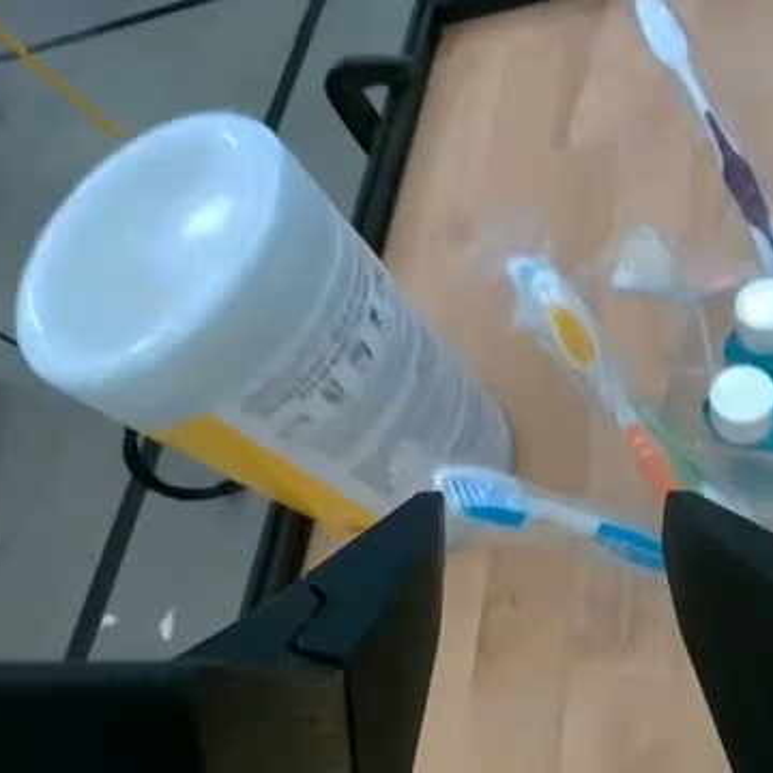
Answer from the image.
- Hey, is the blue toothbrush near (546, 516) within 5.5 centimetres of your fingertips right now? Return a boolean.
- false
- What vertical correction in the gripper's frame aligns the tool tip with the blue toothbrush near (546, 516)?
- 5.2 centimetres down
